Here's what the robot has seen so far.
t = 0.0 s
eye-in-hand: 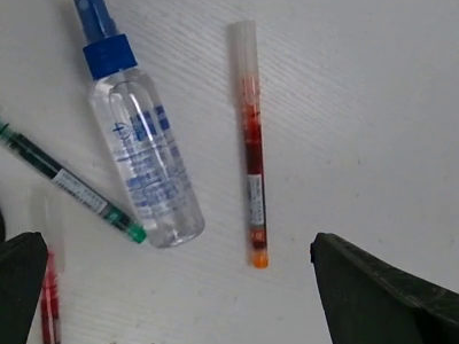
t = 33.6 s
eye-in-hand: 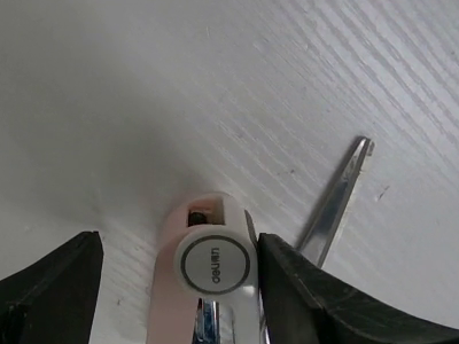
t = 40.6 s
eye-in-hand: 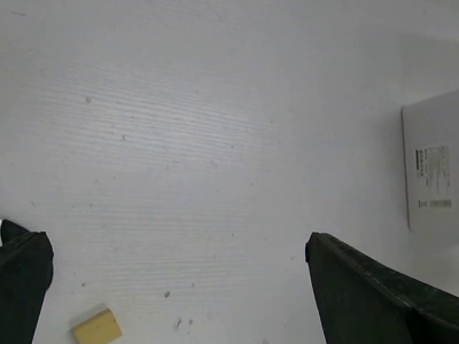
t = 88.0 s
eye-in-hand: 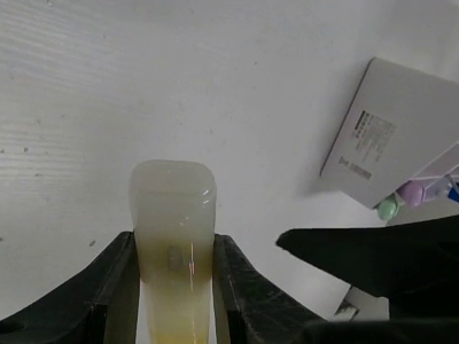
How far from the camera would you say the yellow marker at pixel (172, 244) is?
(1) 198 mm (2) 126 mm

2

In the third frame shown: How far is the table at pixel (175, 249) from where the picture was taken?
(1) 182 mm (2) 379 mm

2

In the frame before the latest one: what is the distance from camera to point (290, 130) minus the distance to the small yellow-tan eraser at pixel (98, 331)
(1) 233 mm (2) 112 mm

2

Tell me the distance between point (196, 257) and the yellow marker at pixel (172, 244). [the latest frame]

11 mm

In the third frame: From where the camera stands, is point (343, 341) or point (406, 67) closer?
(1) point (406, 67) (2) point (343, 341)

2

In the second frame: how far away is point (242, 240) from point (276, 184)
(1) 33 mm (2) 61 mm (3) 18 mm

1

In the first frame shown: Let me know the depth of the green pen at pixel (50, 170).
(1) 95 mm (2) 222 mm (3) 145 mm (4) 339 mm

2

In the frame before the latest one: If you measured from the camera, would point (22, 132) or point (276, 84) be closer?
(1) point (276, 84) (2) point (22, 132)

2

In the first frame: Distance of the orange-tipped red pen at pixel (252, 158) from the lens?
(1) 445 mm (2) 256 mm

2

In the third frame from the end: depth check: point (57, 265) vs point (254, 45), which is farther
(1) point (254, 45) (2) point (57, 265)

1

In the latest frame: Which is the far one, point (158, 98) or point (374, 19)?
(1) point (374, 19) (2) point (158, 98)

1

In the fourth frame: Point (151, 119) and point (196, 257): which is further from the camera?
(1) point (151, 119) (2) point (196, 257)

1

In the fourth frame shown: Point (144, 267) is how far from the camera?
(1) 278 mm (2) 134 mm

2

